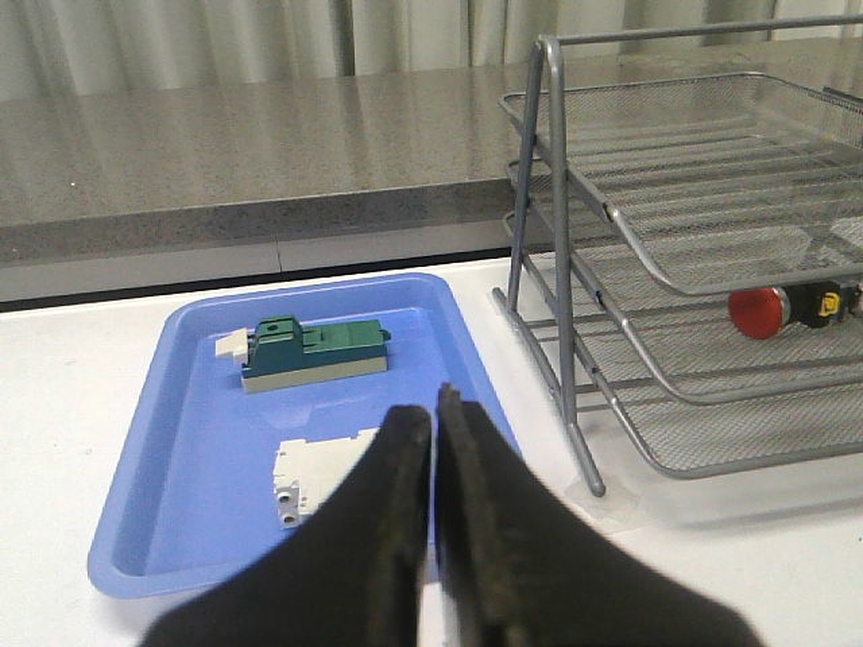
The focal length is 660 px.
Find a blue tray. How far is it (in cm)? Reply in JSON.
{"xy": [190, 518], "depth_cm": 43.4}
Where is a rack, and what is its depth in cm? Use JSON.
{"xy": [678, 194], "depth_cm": 50.2}
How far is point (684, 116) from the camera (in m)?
0.633
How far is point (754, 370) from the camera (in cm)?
51.7
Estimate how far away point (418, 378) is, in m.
0.553
